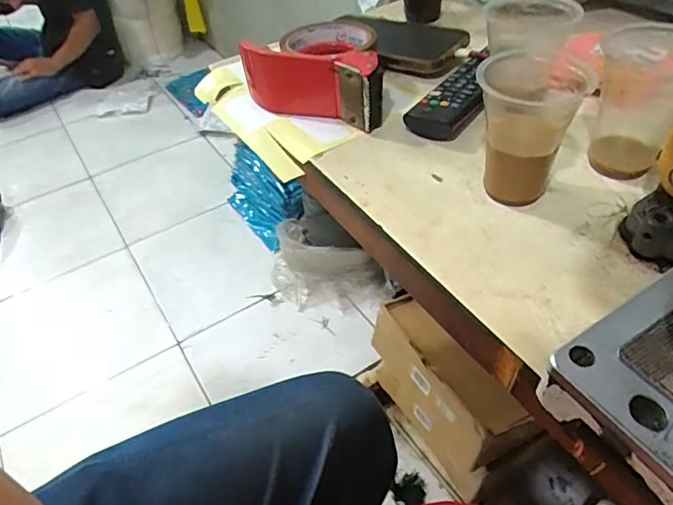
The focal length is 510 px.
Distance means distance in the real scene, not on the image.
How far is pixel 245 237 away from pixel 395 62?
94.7 centimetres

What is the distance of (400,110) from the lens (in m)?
0.47

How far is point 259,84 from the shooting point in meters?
0.52

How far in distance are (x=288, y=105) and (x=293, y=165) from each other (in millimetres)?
89

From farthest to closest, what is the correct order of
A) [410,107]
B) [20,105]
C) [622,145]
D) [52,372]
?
1. [20,105]
2. [52,372]
3. [410,107]
4. [622,145]

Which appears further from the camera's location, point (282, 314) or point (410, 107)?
point (282, 314)

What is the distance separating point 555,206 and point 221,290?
1.04 metres

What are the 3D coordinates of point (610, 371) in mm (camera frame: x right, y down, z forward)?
(83, 36, 155)

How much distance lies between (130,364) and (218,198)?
0.56 meters

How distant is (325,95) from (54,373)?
1.07 m

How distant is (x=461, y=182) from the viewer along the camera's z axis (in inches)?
15.89

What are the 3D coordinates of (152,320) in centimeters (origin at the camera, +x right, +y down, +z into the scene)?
(-43.8, 16.2, 122.0)

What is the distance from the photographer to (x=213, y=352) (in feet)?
3.82

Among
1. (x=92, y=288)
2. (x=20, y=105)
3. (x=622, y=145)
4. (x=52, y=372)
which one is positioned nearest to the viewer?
(x=622, y=145)

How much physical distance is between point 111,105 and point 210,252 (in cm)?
85.8

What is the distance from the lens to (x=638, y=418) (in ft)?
0.48

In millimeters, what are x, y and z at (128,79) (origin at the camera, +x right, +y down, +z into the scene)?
(-823, -683, 2027)

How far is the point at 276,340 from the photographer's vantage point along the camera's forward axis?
1.19 meters

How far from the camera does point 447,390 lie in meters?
0.69

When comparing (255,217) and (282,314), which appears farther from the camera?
(255,217)

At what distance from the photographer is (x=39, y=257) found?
4.729 ft

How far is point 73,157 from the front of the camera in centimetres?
171.1

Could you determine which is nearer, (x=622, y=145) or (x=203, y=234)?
(x=622, y=145)
